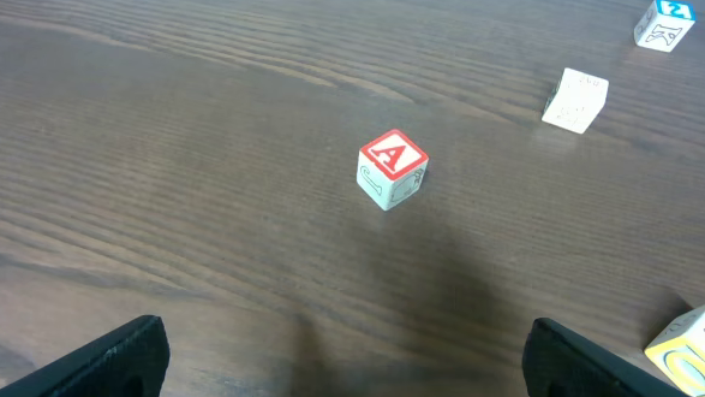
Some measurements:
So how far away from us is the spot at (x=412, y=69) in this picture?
around 320 mm

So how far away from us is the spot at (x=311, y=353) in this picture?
around 189 mm

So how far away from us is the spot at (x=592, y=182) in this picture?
around 261 mm

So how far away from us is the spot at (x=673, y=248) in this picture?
around 235 mm

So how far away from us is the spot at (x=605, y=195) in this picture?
around 255 mm

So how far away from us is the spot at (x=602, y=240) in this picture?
around 236 mm

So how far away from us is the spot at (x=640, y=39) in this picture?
around 352 mm

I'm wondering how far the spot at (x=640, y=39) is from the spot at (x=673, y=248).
around 219 mm

